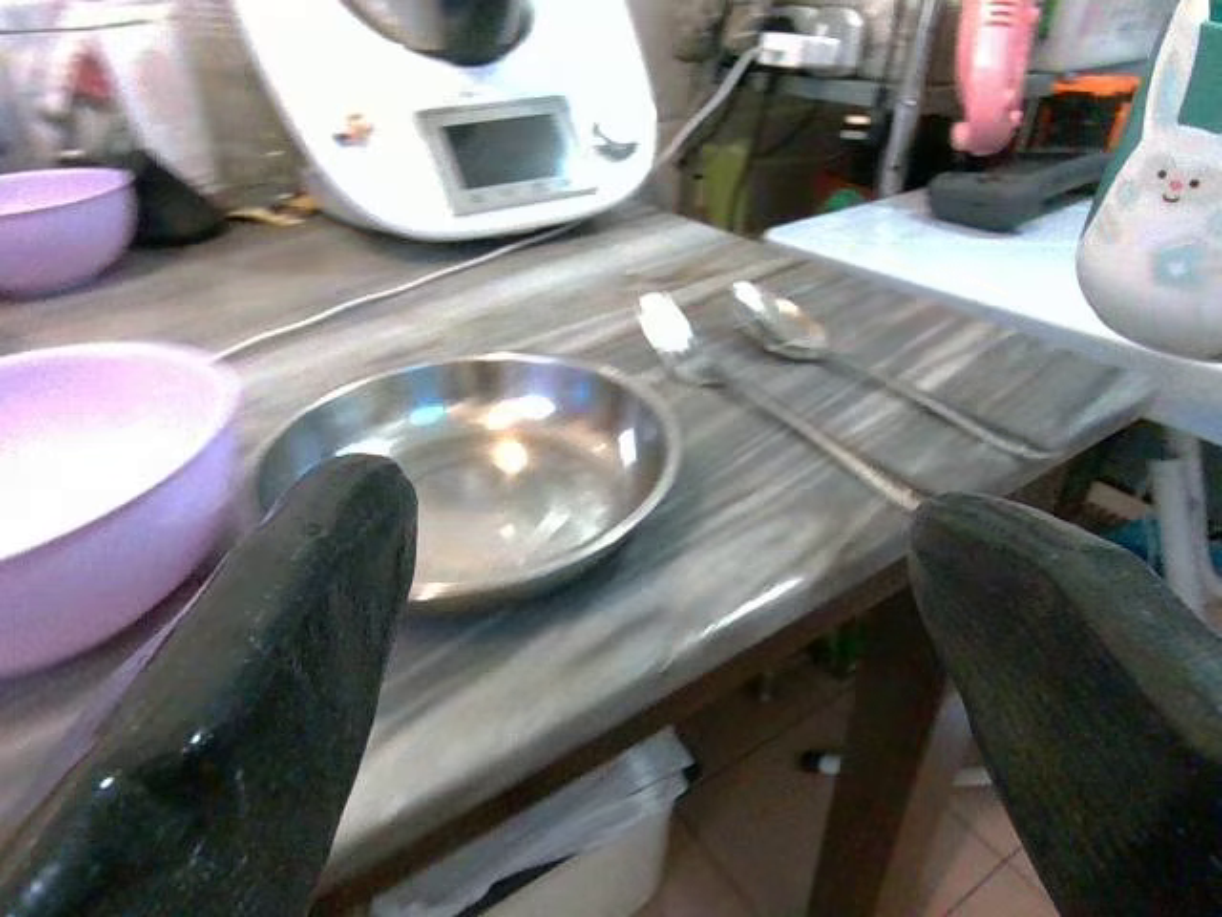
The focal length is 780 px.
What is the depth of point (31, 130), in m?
0.611
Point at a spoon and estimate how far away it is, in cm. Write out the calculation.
Position in the image: (783, 329)
Edge pixels: (738, 304), (1045, 458)
Span in the image = √((1045 - 738)² + (458 - 304)²) = 343 px
Physical span ≈ 17.4 cm
Distance = focal length · physical span / span in the image = 780 · 17.4 / 343 = 39.6 cm
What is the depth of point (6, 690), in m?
0.237
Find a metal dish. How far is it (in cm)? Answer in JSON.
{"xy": [537, 459], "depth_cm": 32.7}
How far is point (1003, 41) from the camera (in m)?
0.653
